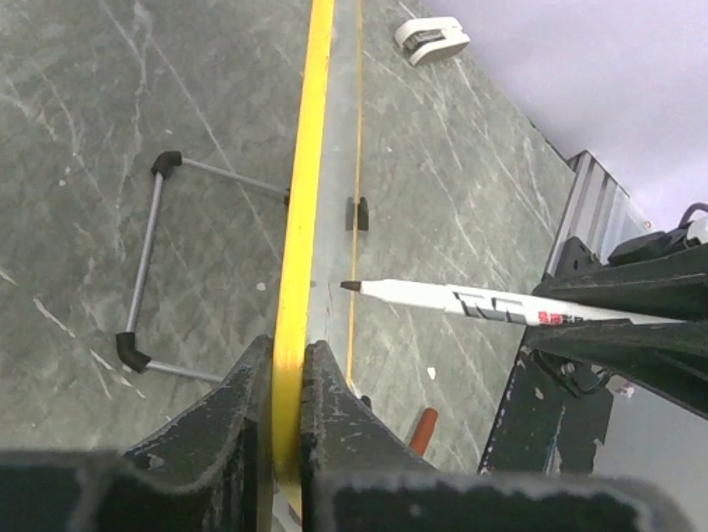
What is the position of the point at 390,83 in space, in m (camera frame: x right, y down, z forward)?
(0.036, -0.186, 0.627)

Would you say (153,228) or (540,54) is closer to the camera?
(153,228)

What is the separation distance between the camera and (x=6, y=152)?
1.147 feet

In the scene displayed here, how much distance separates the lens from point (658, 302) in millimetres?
206

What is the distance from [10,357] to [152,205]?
133 mm

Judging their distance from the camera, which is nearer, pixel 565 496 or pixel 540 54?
pixel 565 496

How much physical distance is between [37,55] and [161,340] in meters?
0.21

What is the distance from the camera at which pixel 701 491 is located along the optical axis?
2.164ft

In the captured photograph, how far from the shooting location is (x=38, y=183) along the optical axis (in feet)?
1.16

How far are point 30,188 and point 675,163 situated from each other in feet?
2.51

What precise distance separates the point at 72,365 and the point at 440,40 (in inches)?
21.27

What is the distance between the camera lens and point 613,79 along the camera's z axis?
76.9 cm

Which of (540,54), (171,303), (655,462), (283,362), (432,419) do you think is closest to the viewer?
(283,362)

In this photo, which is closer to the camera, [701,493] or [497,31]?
[701,493]

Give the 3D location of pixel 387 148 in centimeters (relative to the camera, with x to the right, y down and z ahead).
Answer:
(3.1, -11.1, 57.9)

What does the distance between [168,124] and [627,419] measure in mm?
527

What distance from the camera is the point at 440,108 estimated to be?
0.67 m

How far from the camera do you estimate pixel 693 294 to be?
0.20 meters

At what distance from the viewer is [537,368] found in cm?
57.5

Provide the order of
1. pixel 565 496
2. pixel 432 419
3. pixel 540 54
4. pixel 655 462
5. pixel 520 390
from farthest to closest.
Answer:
pixel 540 54, pixel 655 462, pixel 520 390, pixel 432 419, pixel 565 496

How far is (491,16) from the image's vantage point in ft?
2.56

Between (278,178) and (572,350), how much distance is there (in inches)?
12.35

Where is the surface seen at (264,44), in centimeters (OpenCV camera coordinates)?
(-8.0, -19.6, 53.5)
